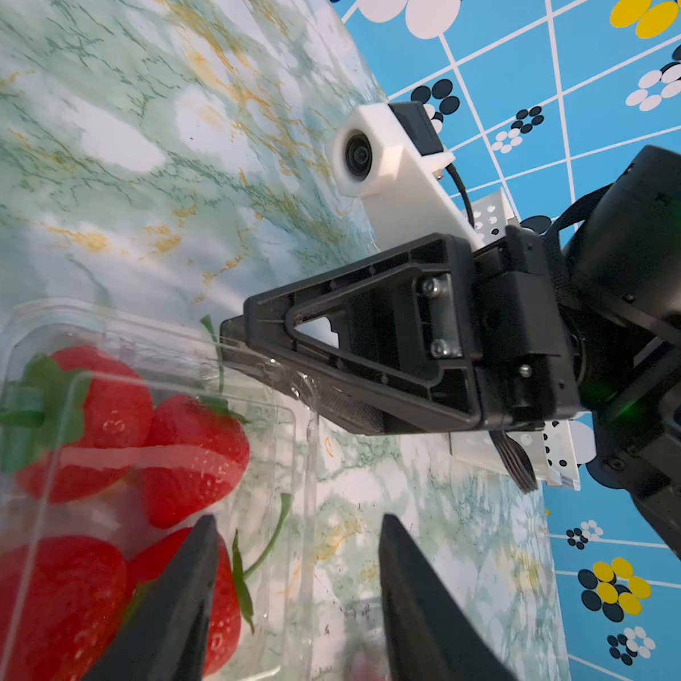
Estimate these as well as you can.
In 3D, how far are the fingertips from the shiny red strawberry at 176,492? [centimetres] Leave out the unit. 5.1
